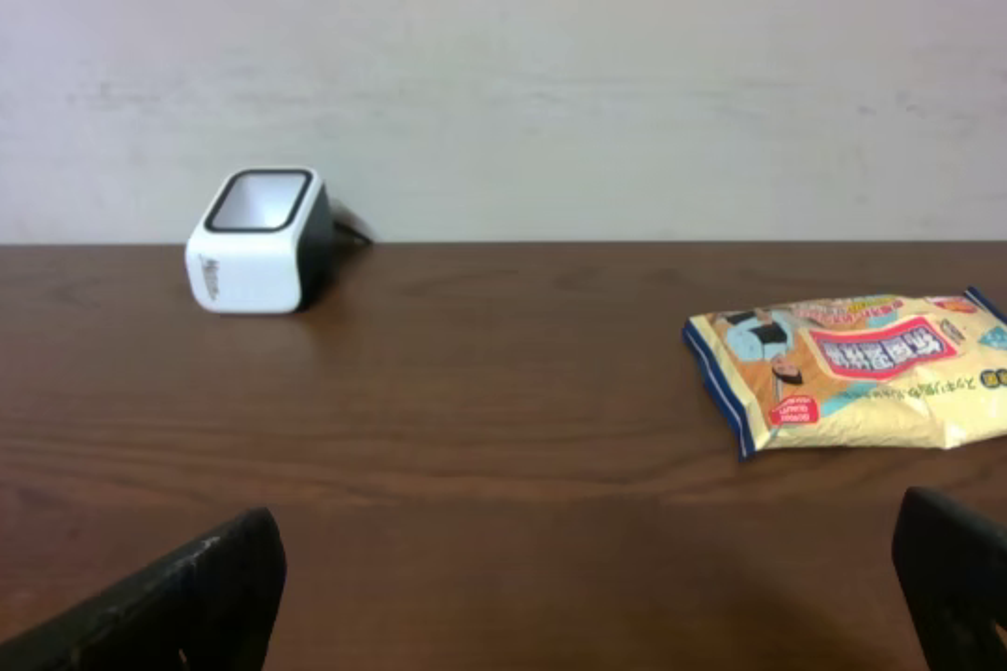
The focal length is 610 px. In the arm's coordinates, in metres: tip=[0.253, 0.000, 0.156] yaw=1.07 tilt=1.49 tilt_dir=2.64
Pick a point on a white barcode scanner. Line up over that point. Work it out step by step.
White barcode scanner: pixel (262, 243)
Where the gripper would land: below the picture
Gap right in the picture ≈ -0.240 m
Gap up in the picture ≈ 0.363 m
Picture right, in the arm's axes = (cos(yaw), sin(yaw)) = (cos(1.07), sin(1.07)) = (0.480, 0.877)
Picture up, in the arm's axes = (-sin(yaw), cos(yaw)) = (-0.877, 0.480)
Move = gap right × picture right + gap up × picture up = -0.240 × (0.480, 0.877) + 0.363 × (-0.877, 0.480) = (-0.434, -0.036) m
New position = tip + move = (0.253, 0.000) + (-0.434, -0.036) = (-0.181, -0.036) m
Distance to move = √((-0.434)² + (-0.036)²) = 0.435 m
Lined up before moving (within 0.02 m)? 0.435 ≥ 0.02, so no
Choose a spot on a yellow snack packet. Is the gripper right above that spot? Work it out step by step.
Yellow snack packet: pixel (896, 371)
Where the gripper would land: below the picture
Gap right in the picture ≈ 0.192 m
Gap up in the picture ≈ 0.242 m
Picture right, in the arm's axes = (cos(yaw), sin(yaw)) = (cos(1.07), sin(1.07)) = (0.480, 0.877)
Picture up, in the arm's axes = (-sin(yaw), cos(yaw)) = (-0.877, 0.480)
Move = gap right × picture right + gap up × picture up = 0.192 × (0.480, 0.877) + 0.242 × (-0.877, 0.480) = (-0.120, 0.285) m
New position = tip + move = (0.253, 0.000) + (-0.120, 0.285) = (0.133, 0.285) m
Distance to move = √((-0.120)² + 0.285²) = 0.309 m
Lined up (within 0.02 m)? 0.309 ≥ 0.02, so no
